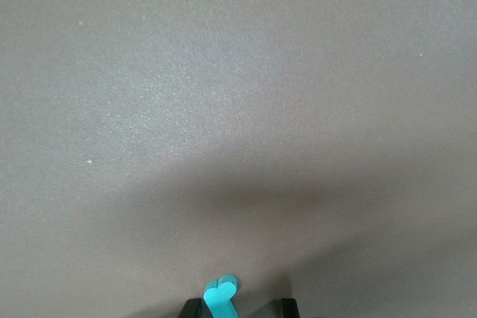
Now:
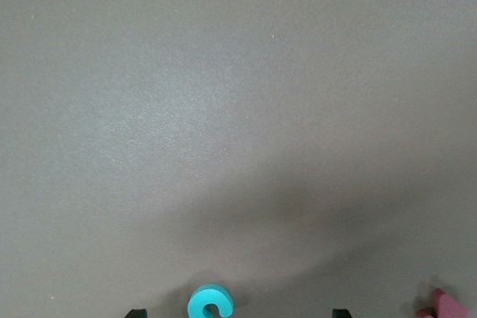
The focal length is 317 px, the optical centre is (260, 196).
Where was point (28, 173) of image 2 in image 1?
[121, 203]
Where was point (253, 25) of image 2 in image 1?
[399, 40]
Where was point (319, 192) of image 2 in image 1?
[451, 236]
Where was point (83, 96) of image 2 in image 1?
[194, 114]
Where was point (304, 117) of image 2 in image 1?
[445, 151]
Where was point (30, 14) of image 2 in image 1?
[139, 13]
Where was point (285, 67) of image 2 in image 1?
[431, 91]
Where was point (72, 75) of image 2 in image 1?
[182, 88]
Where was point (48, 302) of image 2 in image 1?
out of view
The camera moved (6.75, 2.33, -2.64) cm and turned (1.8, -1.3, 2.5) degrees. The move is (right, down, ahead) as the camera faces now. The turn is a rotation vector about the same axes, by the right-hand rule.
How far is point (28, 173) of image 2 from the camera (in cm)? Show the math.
In image 1: (121, 203)
Lens distortion: small
Corrected for the turn = (121, 203) rotated by (-1.8, 1.3, -2.5) degrees = (130, 219)
Parallax in x = 130 - 28 = 102 px
Pixels from centre = 130 - 260 = -130 px
Depth = (focal length * move right - pixels from centre * move ahead) / parallax = (317 * 6.75 - (-130) * (-2.64)) / 102 = (2139.75 - 343.2) / 102 = 1796.55 / 102 = 17.6 cm
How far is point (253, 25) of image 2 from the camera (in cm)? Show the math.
In image 1: (399, 40)
Lens distortion: small
Corrected for the turn = (399, 40) rotated by (-1.8, 1.3, -2.5) degrees = (399, 45)
Parallax in x = 399 - 253 = 146 px
Pixels from centre = 399 - 260 = 139 px
Depth = (focal length * move right - pixels from centre * move ahead) / parallax = (317 * 6.75 - 139 * (-2.64)) / 146 = (2139.75 - (-366.96)) / 146 = 2506.71 / 146 = 17.2 cm
